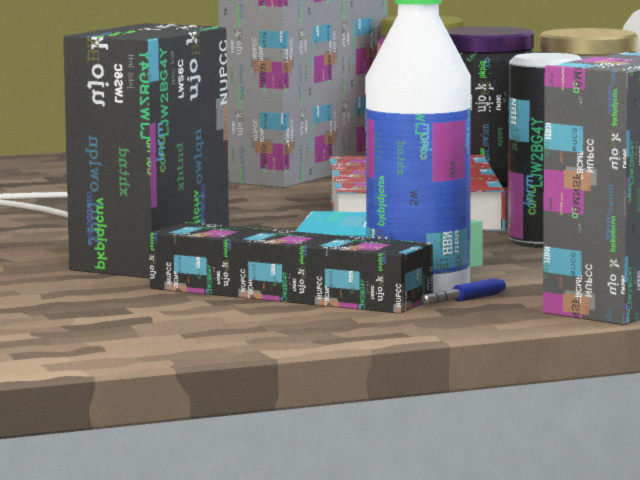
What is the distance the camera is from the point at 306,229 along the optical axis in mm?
1737

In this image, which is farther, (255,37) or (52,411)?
(255,37)

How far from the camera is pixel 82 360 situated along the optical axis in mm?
1473

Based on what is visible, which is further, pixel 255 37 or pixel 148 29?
pixel 255 37

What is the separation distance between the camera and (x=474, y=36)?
6.751 ft

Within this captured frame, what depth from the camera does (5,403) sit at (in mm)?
1412

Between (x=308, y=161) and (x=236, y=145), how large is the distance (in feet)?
0.201

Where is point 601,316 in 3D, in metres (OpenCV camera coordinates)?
(0.172, 0.047, 1.565)

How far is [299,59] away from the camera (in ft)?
6.854

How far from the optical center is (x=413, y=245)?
1619 mm

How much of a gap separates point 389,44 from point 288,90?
44.8cm

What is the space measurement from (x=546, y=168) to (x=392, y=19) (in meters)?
0.604

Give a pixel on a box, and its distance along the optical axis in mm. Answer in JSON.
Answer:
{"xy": [143, 139], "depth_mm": 1696}

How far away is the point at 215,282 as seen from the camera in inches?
65.08

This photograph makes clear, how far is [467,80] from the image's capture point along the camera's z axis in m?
1.639

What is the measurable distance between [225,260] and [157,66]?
145mm

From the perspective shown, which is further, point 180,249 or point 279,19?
point 279,19

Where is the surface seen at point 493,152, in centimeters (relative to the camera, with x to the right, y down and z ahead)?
(14.0, -7.1, 206.9)
